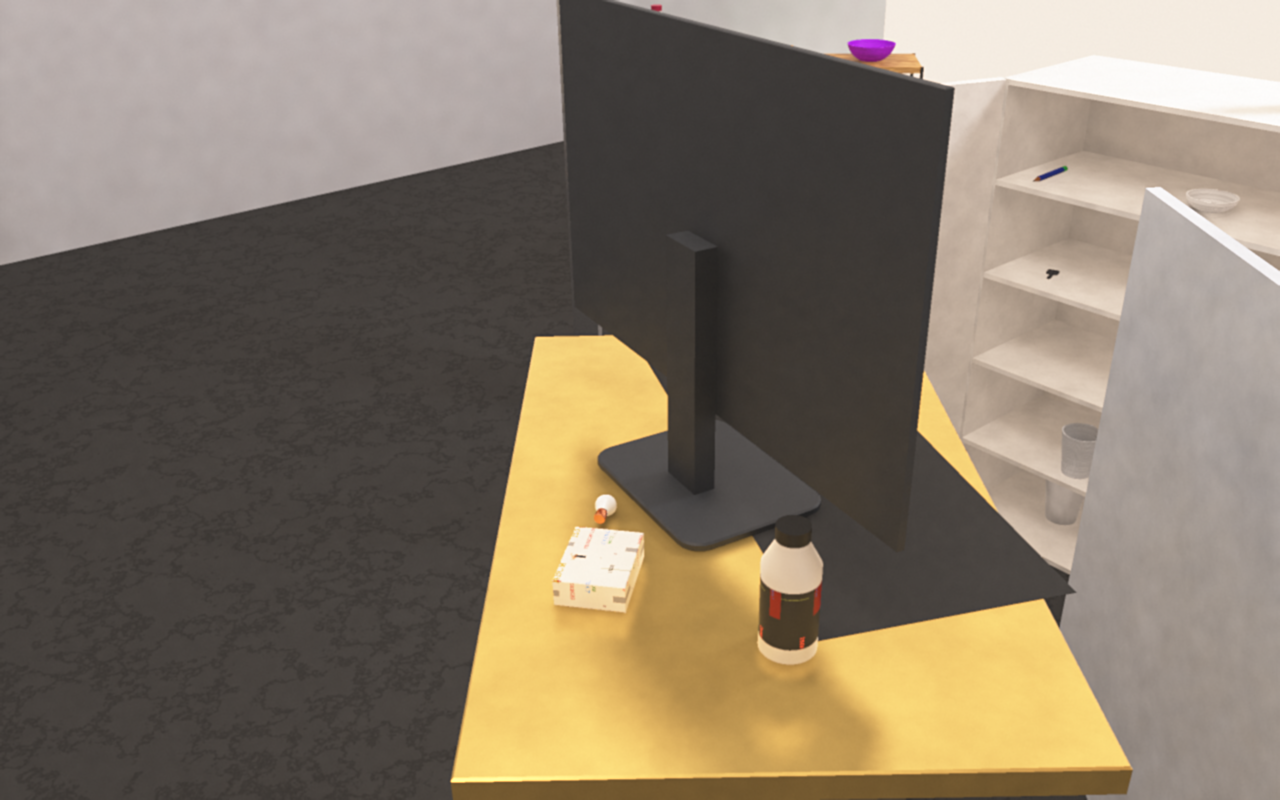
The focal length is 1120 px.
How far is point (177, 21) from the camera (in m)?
4.009
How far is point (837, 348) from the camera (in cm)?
92.8
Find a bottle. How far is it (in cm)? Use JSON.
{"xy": [790, 593], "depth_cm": 91.5}
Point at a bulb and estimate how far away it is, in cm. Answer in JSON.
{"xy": [604, 508], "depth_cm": 114.1}
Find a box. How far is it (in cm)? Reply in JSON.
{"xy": [599, 569], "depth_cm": 102.8}
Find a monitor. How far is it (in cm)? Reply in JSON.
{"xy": [755, 264], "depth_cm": 100.8}
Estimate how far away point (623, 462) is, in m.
1.233
